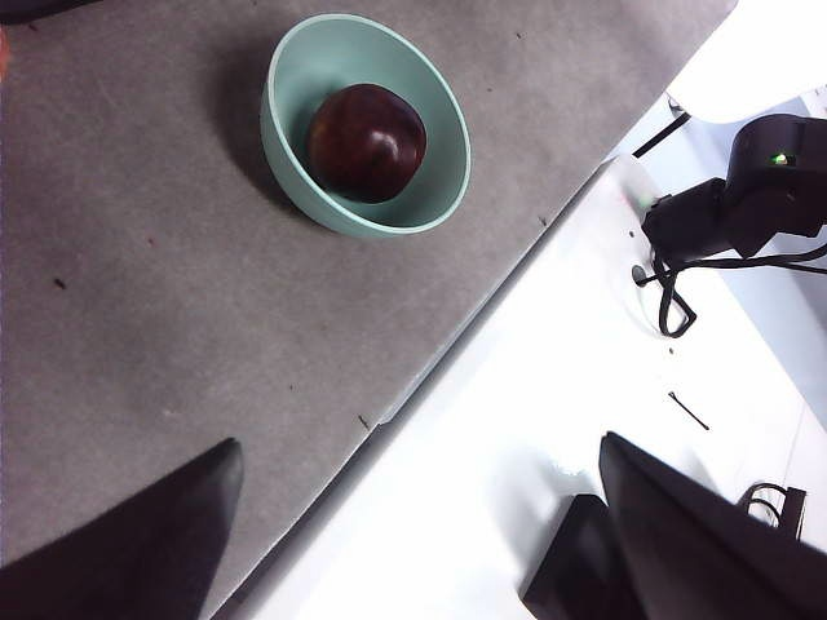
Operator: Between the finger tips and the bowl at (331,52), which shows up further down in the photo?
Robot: The finger tips
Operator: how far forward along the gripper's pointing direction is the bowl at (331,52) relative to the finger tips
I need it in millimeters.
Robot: 249 millimeters
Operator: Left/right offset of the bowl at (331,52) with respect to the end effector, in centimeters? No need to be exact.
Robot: Left by 5 centimeters
